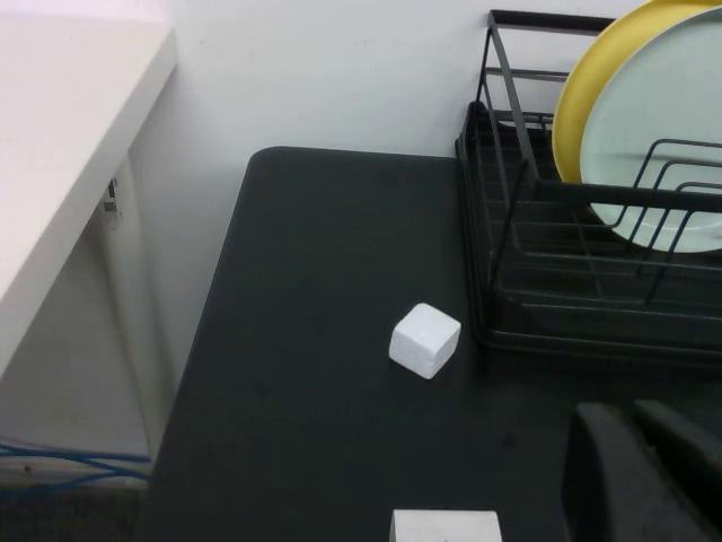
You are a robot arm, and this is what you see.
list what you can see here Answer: dish rack, plates, white blocks, black tabletop, white table, blue cables, part of the gripper
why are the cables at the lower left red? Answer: They aren't red, they're blue.
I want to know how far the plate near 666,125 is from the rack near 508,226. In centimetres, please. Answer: 17.7 cm.
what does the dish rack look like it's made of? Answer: It looks like black coated metal wire.
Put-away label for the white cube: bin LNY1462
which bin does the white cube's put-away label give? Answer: bin LNY1462
